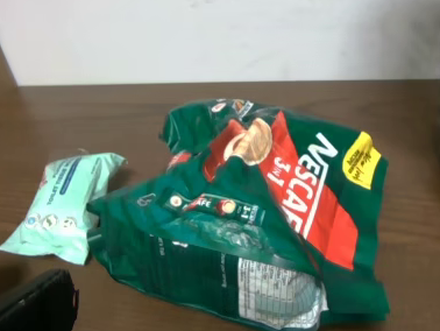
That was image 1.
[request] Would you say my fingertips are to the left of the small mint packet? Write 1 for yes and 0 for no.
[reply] 0
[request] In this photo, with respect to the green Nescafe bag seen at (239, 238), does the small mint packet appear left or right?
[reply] left
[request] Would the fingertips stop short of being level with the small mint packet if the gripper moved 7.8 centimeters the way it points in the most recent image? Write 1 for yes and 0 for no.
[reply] 1
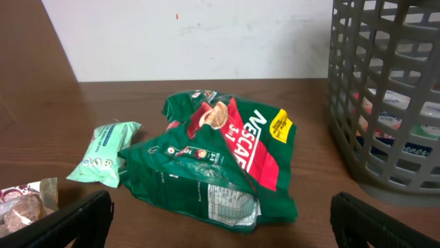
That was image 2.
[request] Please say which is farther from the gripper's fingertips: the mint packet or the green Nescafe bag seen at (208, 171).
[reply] mint packet
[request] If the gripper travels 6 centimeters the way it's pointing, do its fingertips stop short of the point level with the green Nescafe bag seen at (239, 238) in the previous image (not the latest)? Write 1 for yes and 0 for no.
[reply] 1
